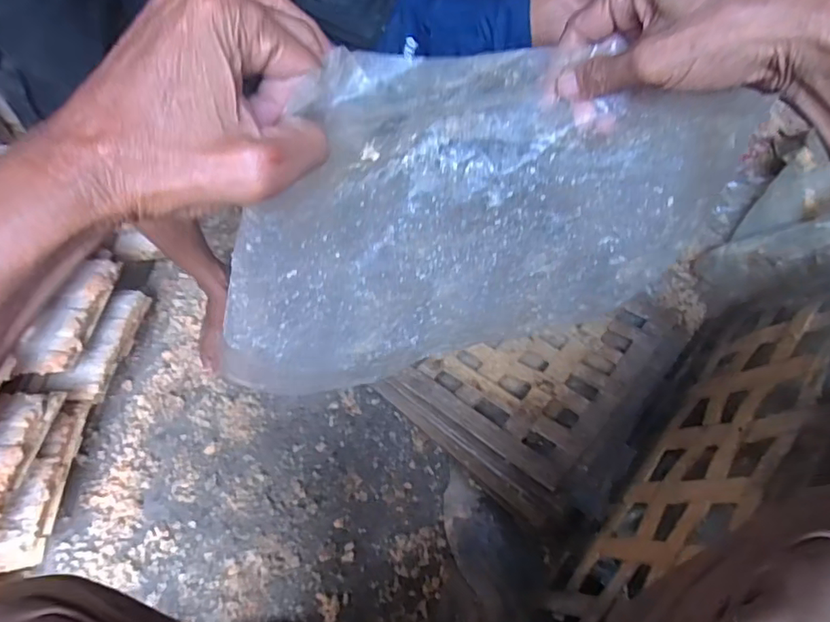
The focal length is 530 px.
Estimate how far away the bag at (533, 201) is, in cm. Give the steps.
Edges: (241, 215), (711, 212)
Actual size ~ 37.2 cm
Apparent size = sqrt((711 - 241)**2 + (215 - 212)**2) = 470 px
Depth = focal length * actual size / apparent size = 530 * 37.2 / 470 = 41.9 cm
